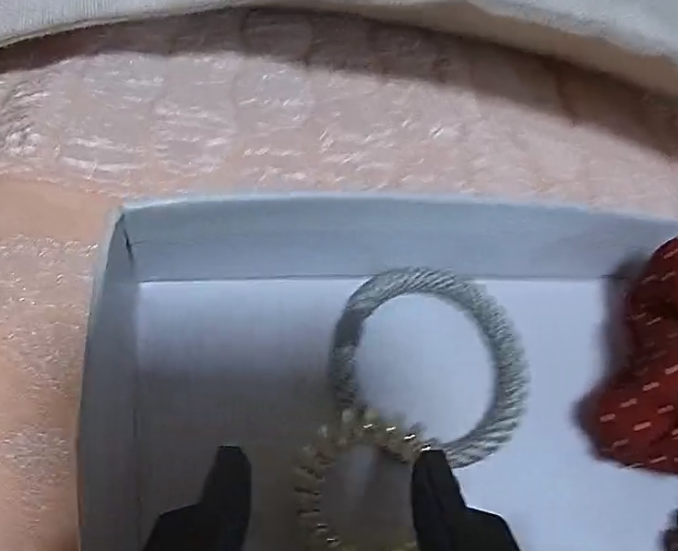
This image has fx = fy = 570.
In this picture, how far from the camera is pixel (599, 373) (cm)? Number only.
16.9
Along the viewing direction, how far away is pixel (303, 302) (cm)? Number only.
15.9
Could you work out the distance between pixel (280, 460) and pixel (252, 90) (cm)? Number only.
13.1
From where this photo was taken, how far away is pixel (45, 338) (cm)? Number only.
13.7
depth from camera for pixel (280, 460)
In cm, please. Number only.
13.5
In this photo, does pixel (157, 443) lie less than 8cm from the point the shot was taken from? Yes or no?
No.
